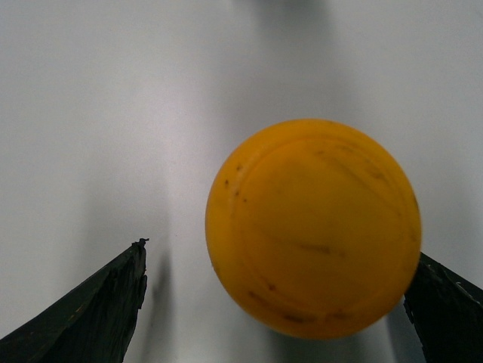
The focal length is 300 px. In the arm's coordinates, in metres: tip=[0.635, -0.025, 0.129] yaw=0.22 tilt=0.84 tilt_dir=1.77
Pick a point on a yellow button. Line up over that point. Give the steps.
Yellow button: pixel (314, 222)
Going straight down, the gripper lands at: (265, 252)
Gap right in the picture ≈ 0.005 m
Gap up in the picture ≈ 0.002 m
Picture right, in the arm's axes = (cos(yaw), sin(yaw)) = (cos(0.22), sin(0.22)) = (0.976, 0.218)
Picture up, in the arm's axes = (-sin(yaw), cos(yaw)) = (-0.218, 0.976)
Move = gap right * picture right + gap up * picture up = 0.005 * (0.976, 0.218) + 0.002 * (-0.218, 0.976) = (0.004, 0.003) m
New position = tip + move = (0.635, -0.025) + (0.004, 0.003) = (0.639, -0.022) m
Distance to move = sqrt(0.004^2 + 0.003^2) = 0.005 m
Lined up to begin with (within 0.02 m)? 0.005 < 0.02, so yes
